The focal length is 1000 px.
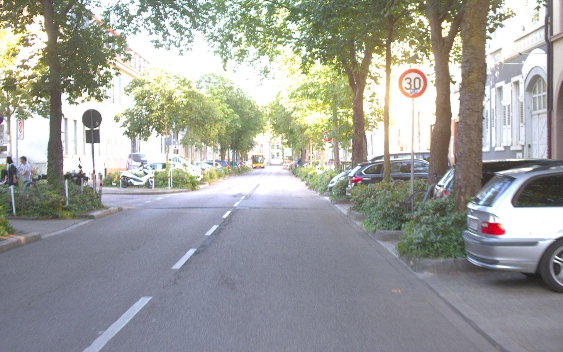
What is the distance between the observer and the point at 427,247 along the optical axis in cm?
1393

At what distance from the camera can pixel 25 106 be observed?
46991 millimetres

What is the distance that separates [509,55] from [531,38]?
11.1 feet

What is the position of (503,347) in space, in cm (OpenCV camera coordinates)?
(196, 152, 877)

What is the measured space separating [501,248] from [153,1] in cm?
1866

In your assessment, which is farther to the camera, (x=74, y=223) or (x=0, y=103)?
(x=0, y=103)

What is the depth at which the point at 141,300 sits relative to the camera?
11.3 metres

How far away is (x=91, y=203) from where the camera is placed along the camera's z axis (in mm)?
27910

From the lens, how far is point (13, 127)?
48844mm

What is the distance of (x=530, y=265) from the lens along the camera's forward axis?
437 inches

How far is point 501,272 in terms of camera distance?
11.2 meters

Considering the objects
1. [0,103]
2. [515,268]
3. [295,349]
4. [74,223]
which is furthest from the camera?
[0,103]

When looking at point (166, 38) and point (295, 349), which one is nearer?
point (295, 349)

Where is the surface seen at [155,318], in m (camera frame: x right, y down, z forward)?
(-1.23, 1.43, 9.89)

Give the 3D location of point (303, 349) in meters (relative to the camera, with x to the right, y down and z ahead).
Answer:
(0.20, 1.48, 8.44)

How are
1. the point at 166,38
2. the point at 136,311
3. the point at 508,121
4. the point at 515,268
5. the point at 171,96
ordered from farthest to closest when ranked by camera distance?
the point at 171,96 → the point at 508,121 → the point at 166,38 → the point at 515,268 → the point at 136,311

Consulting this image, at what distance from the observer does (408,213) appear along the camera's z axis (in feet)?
63.3

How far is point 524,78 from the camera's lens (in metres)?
35.9

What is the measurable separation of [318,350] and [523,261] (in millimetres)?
3623

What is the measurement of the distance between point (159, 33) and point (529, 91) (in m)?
13.0

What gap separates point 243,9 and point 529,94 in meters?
10.4

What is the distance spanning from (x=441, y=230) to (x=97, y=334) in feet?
21.0

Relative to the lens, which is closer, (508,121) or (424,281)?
(424,281)
